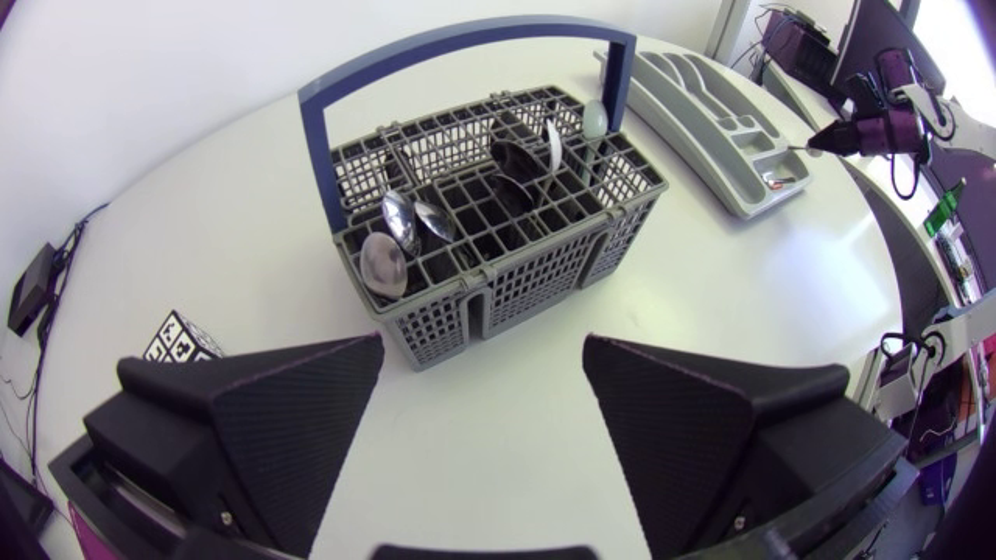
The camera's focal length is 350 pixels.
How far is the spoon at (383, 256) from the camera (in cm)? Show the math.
Real size ≈ 3.0 cm
Endpoints: (383, 234), (383, 294)
Size in the image = 294 − 234 = 60 px
Distance = focal length × real size / size in the image = 350 × 3.0 / 60 = 17.5 cm
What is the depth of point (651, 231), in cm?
35.3
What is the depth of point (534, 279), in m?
0.230
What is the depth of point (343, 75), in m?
0.129
